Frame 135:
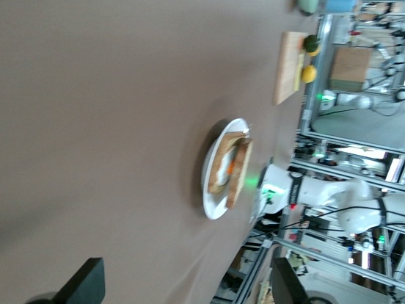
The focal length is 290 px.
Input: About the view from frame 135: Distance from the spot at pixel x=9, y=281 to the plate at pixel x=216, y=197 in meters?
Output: 0.430
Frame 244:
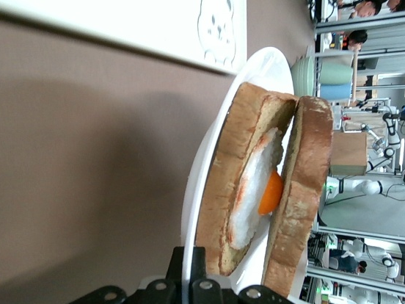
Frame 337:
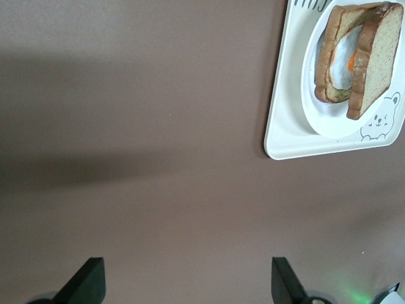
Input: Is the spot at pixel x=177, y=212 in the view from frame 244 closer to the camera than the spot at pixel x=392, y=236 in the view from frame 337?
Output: yes
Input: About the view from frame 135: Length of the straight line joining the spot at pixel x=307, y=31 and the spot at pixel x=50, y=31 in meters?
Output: 1.234
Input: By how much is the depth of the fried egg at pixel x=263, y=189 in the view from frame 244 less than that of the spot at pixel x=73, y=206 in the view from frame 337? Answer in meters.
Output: 0.126
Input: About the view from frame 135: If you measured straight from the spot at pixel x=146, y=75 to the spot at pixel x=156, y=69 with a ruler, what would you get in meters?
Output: 0.020
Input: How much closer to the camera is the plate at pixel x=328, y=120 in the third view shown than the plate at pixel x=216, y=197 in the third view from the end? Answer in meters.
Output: 0.172
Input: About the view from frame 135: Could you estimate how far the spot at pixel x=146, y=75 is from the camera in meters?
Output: 0.357
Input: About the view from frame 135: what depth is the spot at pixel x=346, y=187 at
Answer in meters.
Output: 1.046
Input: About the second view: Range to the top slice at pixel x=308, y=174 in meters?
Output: 0.169
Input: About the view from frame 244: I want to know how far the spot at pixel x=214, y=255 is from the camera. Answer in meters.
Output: 0.172
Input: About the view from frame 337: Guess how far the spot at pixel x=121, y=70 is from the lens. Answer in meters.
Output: 0.299
